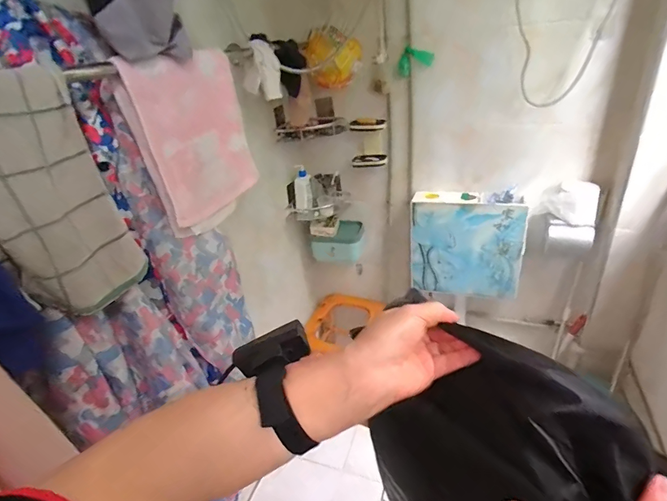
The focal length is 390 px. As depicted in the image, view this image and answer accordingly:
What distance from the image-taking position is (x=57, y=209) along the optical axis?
52.4cm

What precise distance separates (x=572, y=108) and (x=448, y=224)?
493 millimetres

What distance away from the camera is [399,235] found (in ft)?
5.16

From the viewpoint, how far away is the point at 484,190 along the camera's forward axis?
1311 mm

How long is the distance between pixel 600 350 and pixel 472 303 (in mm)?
483

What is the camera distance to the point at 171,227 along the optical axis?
2.452ft

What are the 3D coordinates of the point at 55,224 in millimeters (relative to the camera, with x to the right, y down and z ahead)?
(-368, -35, 519)

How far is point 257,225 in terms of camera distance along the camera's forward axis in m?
1.46

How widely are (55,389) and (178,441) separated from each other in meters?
0.44

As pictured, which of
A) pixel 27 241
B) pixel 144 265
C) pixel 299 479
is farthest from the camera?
pixel 299 479

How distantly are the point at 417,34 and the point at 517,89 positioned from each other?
327 millimetres

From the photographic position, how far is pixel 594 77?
1.06 m

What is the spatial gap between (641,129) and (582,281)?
51.0 cm

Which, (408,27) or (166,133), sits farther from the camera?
(408,27)

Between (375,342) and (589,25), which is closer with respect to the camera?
(375,342)

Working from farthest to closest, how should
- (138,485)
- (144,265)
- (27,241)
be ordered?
(144,265)
(27,241)
(138,485)

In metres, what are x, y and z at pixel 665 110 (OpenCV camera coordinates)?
(0.834, -0.351, 0.985)

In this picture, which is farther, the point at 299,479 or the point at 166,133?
the point at 299,479

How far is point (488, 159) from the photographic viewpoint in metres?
1.26

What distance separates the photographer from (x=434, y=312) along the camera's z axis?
1.193 ft

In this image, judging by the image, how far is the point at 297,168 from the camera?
4.560 ft

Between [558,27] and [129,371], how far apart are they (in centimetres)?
128.7

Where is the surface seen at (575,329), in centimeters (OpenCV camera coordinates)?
(85.8, 27.9, 138.8)
